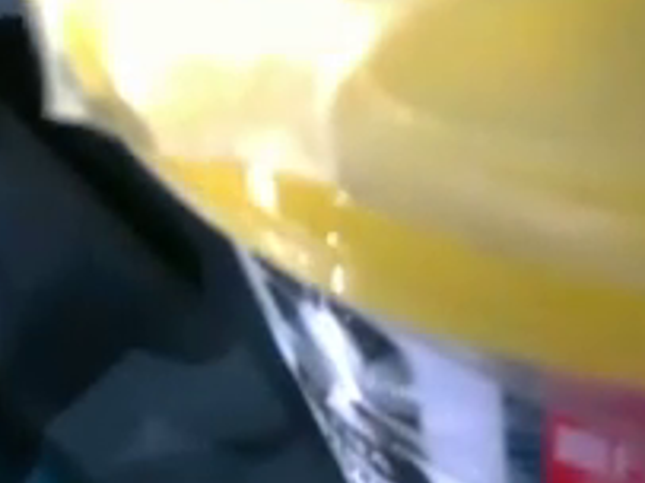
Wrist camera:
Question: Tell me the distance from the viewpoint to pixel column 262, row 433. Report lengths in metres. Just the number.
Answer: 0.273

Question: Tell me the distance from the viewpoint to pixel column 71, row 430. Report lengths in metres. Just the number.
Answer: 0.279

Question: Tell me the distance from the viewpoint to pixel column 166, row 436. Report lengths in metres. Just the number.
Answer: 0.275

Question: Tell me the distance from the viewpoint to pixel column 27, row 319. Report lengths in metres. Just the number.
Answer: 0.300

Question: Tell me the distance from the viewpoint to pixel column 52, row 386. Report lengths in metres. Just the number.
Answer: 0.287

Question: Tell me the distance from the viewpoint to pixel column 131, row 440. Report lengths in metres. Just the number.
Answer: 0.276

